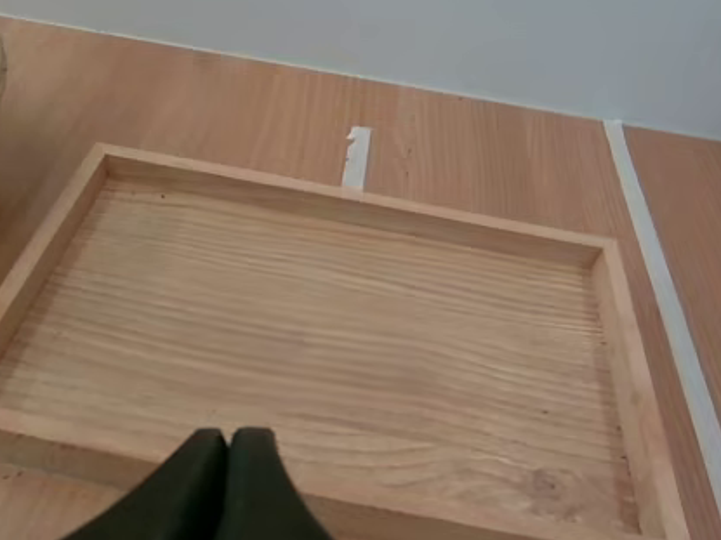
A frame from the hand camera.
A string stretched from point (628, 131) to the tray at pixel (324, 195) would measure 9.5 inches.
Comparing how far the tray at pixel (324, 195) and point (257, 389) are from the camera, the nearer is point (257, 389).
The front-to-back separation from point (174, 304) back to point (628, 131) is 6.9 inches.
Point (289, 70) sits 17.8 inches from the camera.
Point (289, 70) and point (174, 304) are 8.9 inches apart.
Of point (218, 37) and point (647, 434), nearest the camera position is point (647, 434).
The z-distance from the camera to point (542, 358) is 11.7 inches.
